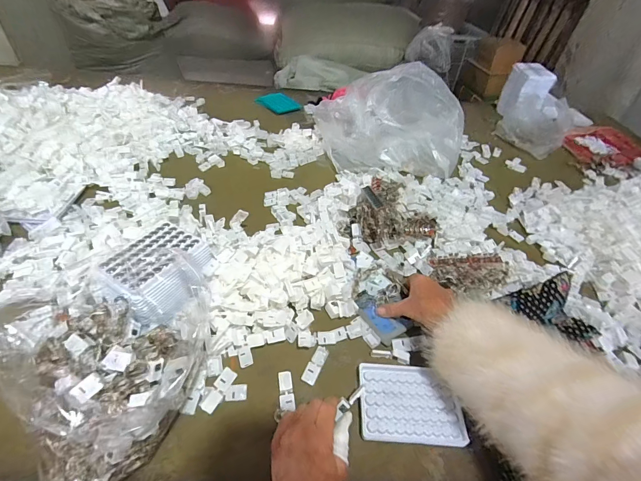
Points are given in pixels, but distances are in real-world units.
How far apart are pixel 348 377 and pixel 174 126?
2.584 ft

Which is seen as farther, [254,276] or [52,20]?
[52,20]

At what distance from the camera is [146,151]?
0.821 m

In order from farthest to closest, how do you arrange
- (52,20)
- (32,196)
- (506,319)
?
(52,20)
(32,196)
(506,319)

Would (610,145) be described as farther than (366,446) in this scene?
Yes

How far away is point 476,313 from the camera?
40.8 cm

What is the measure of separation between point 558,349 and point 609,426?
3.20 inches

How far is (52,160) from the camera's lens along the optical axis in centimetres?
72.7

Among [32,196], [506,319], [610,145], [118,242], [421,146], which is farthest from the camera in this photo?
[610,145]

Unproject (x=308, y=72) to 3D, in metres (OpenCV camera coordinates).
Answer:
(-0.075, -1.047, 2.079)

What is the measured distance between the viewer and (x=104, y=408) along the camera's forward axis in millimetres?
356

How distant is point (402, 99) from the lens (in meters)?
0.941

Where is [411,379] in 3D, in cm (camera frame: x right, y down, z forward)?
(12.5, 19.2, 45.9)

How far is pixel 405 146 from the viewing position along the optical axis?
85.3cm

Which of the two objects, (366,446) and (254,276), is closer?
(366,446)

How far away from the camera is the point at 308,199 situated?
745mm

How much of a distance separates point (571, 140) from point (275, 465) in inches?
51.25

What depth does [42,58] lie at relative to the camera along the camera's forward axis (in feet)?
5.548

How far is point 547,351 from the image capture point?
348 millimetres

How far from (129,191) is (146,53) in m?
1.911

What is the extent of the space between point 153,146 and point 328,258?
0.581 m

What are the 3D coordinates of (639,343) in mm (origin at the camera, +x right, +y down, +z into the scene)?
(505, 164, 528)

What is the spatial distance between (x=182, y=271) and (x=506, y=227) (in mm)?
662
